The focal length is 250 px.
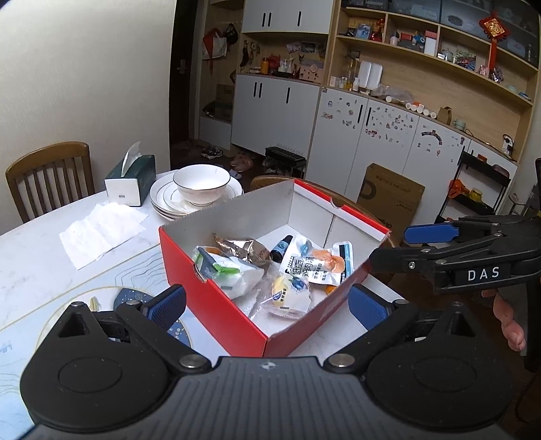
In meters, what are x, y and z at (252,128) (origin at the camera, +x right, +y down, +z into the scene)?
(-0.161, -0.989, 2.440)

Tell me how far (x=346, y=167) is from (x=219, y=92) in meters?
1.70

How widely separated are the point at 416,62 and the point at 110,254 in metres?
2.23

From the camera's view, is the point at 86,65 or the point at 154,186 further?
the point at 86,65

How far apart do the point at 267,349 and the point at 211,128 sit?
304.5 centimetres

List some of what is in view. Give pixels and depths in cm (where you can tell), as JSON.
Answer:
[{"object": "red cardboard box", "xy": [216, 298], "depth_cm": 24.9}, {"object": "small dark bottle", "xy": [282, 245]}, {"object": "blueberry-print packet", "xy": [290, 294], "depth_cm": 32.3}, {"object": "green tissue box", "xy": [131, 179], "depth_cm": 48.8}, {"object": "white bowl", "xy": [201, 185]}, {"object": "crumpled foil packet", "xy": [241, 247], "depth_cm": 38.4}]

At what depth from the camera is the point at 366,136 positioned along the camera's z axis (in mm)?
1731

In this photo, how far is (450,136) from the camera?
4.288 ft

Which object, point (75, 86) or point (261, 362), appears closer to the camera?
point (261, 362)

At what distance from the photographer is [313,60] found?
77.62 inches

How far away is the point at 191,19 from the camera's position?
218.5cm

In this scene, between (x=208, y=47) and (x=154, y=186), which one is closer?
(x=154, y=186)

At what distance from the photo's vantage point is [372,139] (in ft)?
5.61

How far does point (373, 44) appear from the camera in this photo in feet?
4.77

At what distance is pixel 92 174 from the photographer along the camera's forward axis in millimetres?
1040

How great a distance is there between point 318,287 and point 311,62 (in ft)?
7.46

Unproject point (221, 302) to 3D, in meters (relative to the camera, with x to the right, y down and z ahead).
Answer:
(-0.046, 0.076, 0.243)

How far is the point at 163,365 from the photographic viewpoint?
0.06 metres
